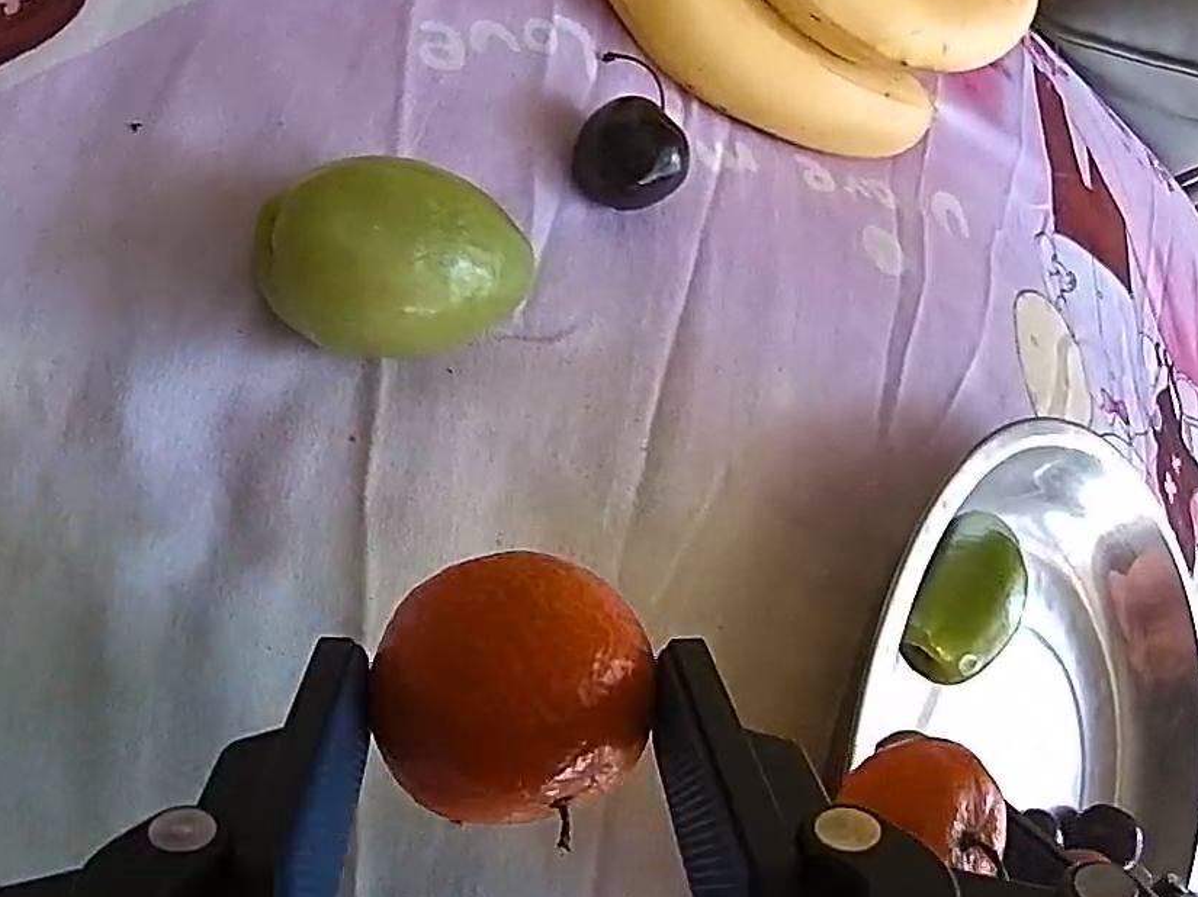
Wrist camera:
- If a flashlight at the dark cherry at (632, 156) were aimed straight at the green fruit at (373, 253), which way across the photo would its beam point, right or left?
= left
- A tight bounding box around the green fruit at (373, 253) must grow to also include the dark cherry at (632, 156). Which side edge has to be pushed outward, the left or right one?
= right
